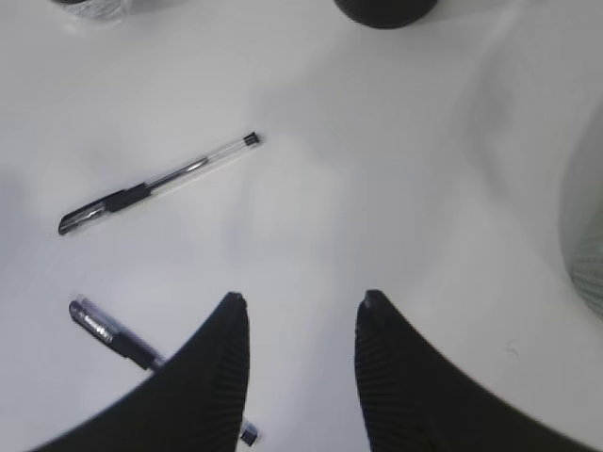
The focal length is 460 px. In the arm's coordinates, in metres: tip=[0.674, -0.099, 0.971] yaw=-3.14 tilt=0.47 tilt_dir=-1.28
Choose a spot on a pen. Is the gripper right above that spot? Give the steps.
Pen: at (120, 200)
Where the gripper would land: (333, 254)
Offset right in the picture ~ -0.144 m
Offset up in the picture ~ 0.036 m
Picture right, in the arm's axes = (cos(yaw), sin(yaw)) = (cos(-3.14), sin(-3.14)) = (-1.000, -0.002)
Picture up, in the arm's axes = (-sin(yaw), cos(yaw)) = (0.002, -1.000)
Move = offset right * picture right + offset up * picture up = -0.144 * (-1.000, -0.002) + 0.036 * (0.002, -1.000) = (0.144, -0.036) m
Target = tip + move = (0.674, -0.099) + (0.144, -0.036) = (0.818, -0.135) m
Length of the move = sqrt(0.144**2 + (-0.036)**2) = 0.148 m
Lined up (within 0.02 m)? 0.148 >= 0.02, so no
